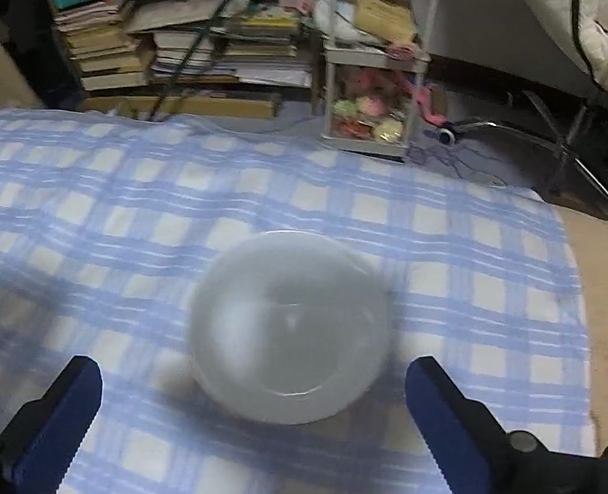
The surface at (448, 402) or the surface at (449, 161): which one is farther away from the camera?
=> The surface at (449, 161).
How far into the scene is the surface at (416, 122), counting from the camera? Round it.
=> Approximately 39 inches.
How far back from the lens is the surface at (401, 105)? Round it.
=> Approximately 36 inches.
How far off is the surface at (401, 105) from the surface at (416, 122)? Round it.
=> Approximately 4 inches.
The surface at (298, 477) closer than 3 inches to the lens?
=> No.
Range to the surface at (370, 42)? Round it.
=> Approximately 25 inches.
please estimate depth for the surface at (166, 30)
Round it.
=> Approximately 32 inches.
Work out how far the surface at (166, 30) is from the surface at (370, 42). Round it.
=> Approximately 20 inches.
